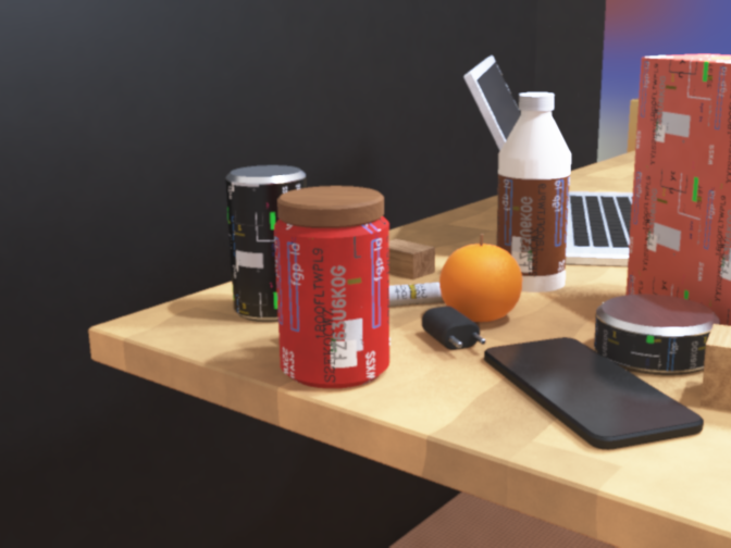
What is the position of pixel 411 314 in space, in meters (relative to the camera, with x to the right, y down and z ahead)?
(0.039, 0.034, 0.768)

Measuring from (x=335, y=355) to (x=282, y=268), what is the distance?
0.068 meters

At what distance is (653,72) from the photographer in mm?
723

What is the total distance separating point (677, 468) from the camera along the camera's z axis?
50.7cm

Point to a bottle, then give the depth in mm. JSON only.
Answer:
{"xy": [534, 196], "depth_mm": 799}

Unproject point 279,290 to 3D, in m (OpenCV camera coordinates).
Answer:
(-0.059, 0.012, 0.619)

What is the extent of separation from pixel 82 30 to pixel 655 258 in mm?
642

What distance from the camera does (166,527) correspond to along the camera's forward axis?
119.7cm

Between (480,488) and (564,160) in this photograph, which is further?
(564,160)

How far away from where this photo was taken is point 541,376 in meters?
0.614

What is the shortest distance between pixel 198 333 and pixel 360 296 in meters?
0.189

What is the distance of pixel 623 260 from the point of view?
2.934ft

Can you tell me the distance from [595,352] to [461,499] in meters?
1.213

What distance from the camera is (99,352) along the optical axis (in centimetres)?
74.9

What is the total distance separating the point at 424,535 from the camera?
1.681 metres

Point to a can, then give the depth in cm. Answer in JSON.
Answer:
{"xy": [654, 333], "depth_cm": 62.4}

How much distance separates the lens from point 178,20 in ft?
3.541

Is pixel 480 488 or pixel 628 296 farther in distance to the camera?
pixel 628 296
